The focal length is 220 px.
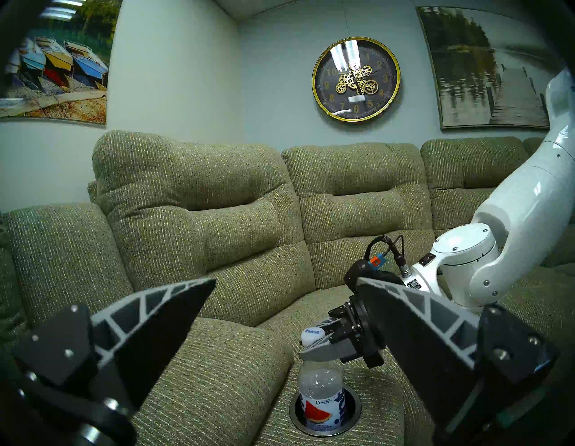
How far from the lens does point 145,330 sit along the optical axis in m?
0.063

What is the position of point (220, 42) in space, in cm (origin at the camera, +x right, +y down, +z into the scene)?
(-49.0, -134.6, 145.4)

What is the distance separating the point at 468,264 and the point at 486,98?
1546 mm

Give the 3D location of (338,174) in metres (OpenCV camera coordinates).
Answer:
(0.248, -0.221, 1.015)

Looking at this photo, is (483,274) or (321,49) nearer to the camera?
(483,274)

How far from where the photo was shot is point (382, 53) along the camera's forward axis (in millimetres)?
1250

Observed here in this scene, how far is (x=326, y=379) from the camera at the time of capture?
0.901 feet

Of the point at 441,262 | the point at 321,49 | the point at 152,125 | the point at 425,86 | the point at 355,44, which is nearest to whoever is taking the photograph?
the point at 441,262

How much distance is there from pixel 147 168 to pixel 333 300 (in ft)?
2.377

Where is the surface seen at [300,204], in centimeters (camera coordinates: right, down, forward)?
(6.6, -7.9, 97.7)

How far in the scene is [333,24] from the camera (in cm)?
137.0

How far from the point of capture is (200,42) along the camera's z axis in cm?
126.1

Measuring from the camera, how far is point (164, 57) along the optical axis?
102.6 cm

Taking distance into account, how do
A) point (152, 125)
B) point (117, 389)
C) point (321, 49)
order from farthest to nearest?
point (321, 49) > point (152, 125) > point (117, 389)

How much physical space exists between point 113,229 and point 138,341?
25.63 inches

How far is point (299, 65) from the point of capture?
1514mm

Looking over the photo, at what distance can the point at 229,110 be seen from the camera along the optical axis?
1577mm

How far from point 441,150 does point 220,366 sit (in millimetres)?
1243

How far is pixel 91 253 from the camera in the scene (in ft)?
1.548

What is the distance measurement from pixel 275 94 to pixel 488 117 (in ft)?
4.803

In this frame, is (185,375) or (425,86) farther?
(425,86)

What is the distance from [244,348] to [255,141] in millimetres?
1650

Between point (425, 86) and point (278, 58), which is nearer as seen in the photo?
point (425, 86)
